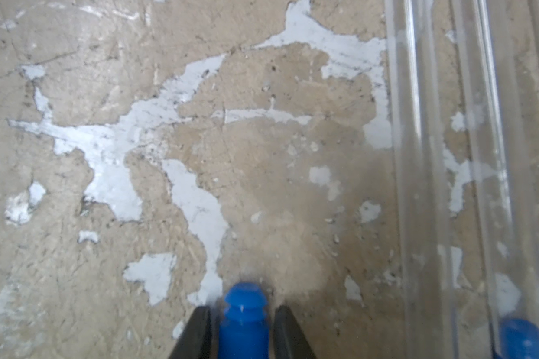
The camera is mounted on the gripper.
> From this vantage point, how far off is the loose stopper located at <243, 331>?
8.8 centimetres
